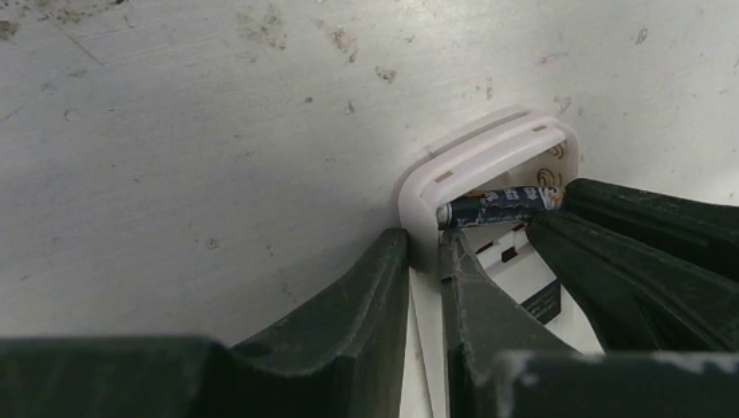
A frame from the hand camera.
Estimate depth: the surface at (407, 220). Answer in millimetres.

147 mm.

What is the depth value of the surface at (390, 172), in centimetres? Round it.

14 cm.

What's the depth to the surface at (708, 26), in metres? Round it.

0.19 m.

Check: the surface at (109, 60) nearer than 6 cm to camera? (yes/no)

No.

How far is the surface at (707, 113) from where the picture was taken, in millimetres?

218 mm.

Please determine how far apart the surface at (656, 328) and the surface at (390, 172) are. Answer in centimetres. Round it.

7 cm.

